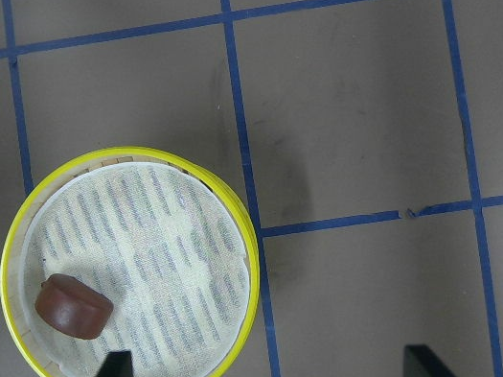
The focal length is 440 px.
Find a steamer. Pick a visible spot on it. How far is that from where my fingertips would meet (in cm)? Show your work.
Where the fingertips would meet: at (265, 358), depth ≈ 16.0 cm
Steamer: at (164, 243), depth ≈ 40.1 cm
Forward = object depth − fingertip depth = 40.1 − 16.0 = 24.1 cm
Right of the fingertips ≈ -7.5 cm
Down from the fingertips ≈ -1.4 cm
Straight-line distance = √(forward² + right² + down²) = √(24.1² + (-7.5)² + (-1.4)²) = 25.3 cm
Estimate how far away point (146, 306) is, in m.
0.401
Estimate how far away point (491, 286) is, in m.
0.474
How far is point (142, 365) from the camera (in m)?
0.402
